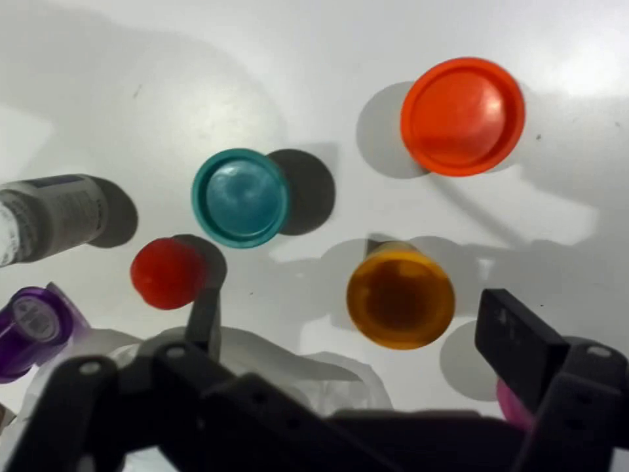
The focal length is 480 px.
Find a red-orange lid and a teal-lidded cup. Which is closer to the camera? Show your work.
Red-orange lid: at (463, 112), depth ≈ 21.4 cm
Teal-lidded cup: at (242, 187), depth ≈ 24.1 cm
Comparison: 21.4 < 24.1
Closer to the camera: red-orange lid
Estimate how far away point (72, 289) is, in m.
0.342
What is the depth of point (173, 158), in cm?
30.4
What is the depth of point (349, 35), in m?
0.264
